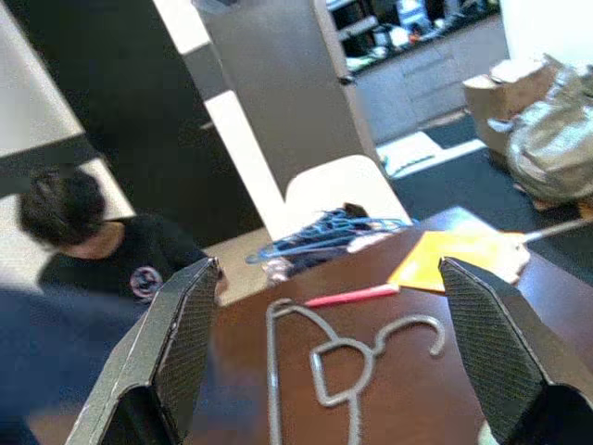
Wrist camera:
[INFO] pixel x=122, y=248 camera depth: 998 millimeters
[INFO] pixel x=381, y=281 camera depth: 513 millimeters
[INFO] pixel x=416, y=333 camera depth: 406 millimeters
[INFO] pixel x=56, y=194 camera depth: 841 millimeters
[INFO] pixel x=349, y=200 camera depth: 954 millimeters
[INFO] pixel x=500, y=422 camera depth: 79 millimeters
